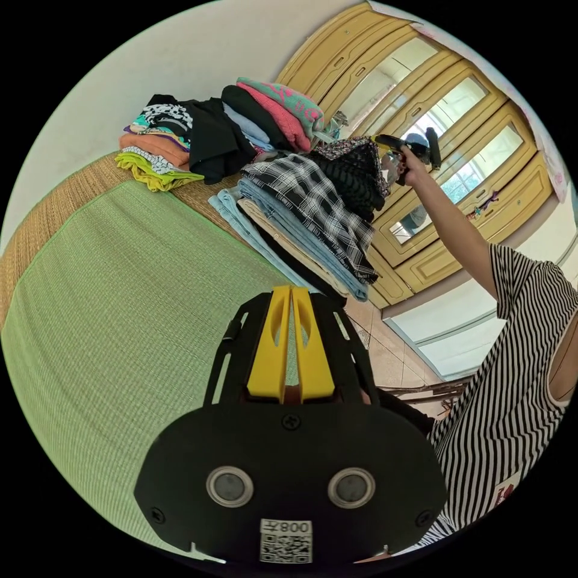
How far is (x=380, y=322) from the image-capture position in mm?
1656

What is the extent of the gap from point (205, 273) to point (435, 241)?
58.13 inches

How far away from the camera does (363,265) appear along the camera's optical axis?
372 mm

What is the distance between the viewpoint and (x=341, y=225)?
15.20 inches

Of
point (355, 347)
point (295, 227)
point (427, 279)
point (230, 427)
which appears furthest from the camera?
point (427, 279)

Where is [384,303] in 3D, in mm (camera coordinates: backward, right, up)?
(-1573, 936, -88)

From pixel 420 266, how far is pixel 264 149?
137.0 centimetres

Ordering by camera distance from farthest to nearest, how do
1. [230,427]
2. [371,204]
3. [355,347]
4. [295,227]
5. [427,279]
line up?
[427,279], [371,204], [295,227], [355,347], [230,427]

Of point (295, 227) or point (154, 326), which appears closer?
point (154, 326)

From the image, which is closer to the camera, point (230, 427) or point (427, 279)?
point (230, 427)

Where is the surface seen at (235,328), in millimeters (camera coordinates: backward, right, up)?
(-86, -30, -18)

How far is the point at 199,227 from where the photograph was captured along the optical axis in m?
0.355

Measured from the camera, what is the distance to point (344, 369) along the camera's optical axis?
69mm

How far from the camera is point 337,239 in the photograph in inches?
14.71

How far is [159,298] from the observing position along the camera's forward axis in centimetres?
25.6

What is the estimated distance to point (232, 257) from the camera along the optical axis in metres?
0.368

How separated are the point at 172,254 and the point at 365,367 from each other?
0.382 m

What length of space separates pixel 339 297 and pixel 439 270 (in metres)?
1.377

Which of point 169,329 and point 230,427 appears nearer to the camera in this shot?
point 230,427

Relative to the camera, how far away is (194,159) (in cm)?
27.8

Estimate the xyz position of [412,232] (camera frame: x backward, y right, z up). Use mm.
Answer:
(-1010, 884, 460)

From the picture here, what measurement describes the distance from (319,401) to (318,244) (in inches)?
12.31
